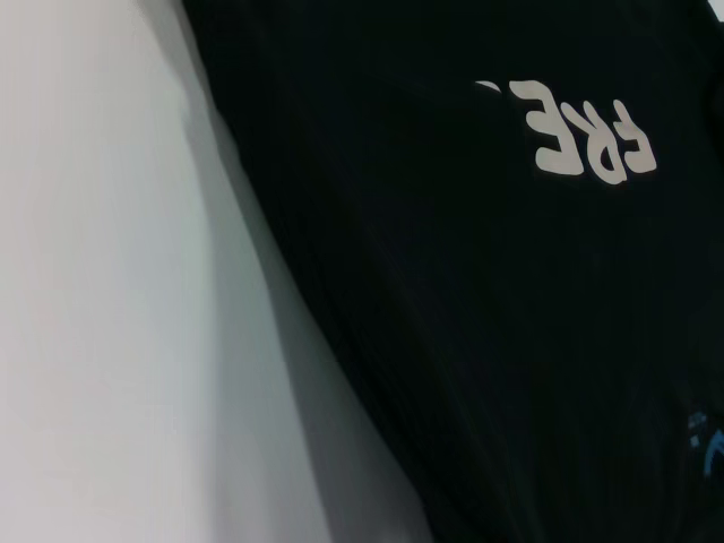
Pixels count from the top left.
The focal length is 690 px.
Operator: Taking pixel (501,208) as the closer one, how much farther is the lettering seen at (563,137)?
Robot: About 2.1 in.
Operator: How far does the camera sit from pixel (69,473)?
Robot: 6.5 in, roughly.
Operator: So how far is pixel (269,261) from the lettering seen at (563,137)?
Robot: Around 7.7 in.
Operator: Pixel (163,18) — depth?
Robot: Looks like 9.3 in.
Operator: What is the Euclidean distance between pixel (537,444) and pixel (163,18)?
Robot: Around 7.9 in.
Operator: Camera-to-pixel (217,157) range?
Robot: Maybe 8.9 in.
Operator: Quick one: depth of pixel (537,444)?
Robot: It's 10.0 in away.
